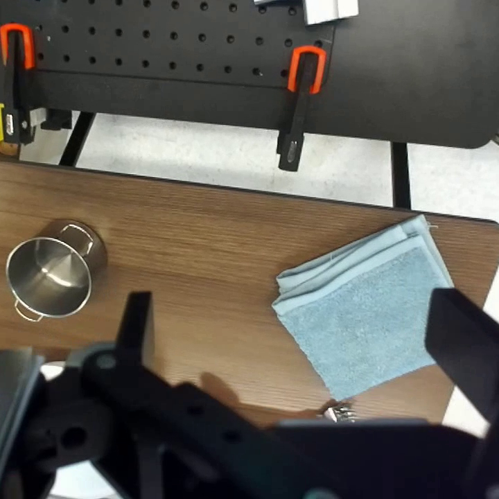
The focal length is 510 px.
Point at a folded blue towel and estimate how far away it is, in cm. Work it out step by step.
Pixel: (364, 312)
Edge pixels: (296, 343), (450, 279)
Span in pixels = √((450 − 296)² + (343 − 279)²) = 167 px
Actual span ≈ 17.4 cm
Distance from the camera = focal length × actual span / span in pixels = 510 × 17.4 / 167 = 53.1 cm
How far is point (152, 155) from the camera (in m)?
1.264
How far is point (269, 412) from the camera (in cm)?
65.5
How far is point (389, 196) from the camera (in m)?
1.208
